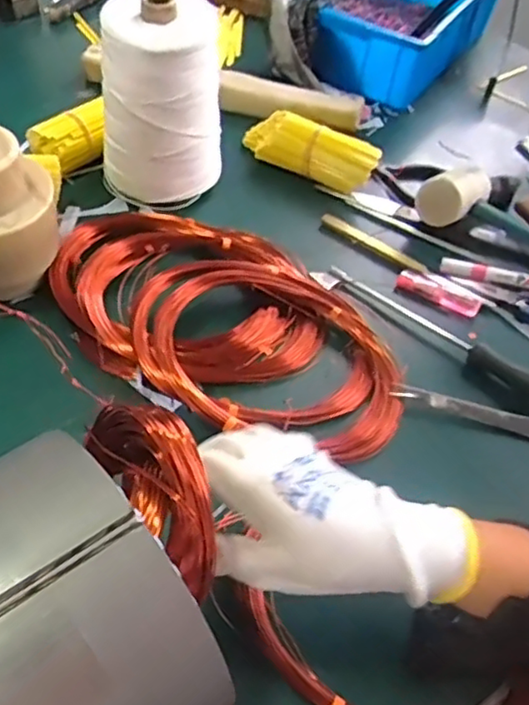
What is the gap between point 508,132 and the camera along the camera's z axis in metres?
0.860

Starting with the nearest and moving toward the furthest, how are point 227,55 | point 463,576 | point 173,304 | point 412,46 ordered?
point 463,576 → point 173,304 → point 412,46 → point 227,55

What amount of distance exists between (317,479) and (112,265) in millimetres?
287

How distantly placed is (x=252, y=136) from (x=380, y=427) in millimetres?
387

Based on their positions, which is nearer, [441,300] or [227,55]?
[441,300]

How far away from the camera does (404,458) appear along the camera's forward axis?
52.6 centimetres

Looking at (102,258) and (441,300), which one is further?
(441,300)

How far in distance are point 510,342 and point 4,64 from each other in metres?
0.792

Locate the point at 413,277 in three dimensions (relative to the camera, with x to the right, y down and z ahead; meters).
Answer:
(0.140, -0.069, 0.640)

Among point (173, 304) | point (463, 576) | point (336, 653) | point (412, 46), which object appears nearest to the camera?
point (463, 576)

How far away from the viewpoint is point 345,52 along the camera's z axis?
2.749 ft

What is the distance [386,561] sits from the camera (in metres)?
0.325

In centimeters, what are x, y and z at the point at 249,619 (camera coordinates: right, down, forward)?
(-1.0, 17.5, 40.9)

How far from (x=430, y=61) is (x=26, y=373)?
0.602 m

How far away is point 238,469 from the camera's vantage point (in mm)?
352

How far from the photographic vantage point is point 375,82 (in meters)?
0.842

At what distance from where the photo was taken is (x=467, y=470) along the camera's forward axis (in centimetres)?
52.9

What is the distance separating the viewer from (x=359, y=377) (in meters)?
0.566

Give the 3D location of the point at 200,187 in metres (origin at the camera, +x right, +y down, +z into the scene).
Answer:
(-0.066, -0.164, 0.672)

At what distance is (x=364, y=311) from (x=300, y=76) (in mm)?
376

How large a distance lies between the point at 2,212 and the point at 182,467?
337 mm

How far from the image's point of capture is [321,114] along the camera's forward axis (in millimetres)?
780

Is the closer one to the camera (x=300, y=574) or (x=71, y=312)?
(x=300, y=574)
